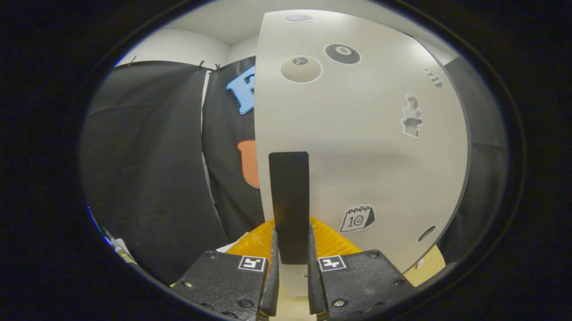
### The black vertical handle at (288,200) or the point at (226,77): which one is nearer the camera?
black vertical handle at (288,200)

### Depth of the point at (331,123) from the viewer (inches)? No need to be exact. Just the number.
6

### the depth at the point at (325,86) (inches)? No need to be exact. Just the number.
6

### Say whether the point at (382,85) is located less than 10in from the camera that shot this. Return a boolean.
True

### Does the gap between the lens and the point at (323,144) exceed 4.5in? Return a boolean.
True

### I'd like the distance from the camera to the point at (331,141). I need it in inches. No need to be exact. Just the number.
6

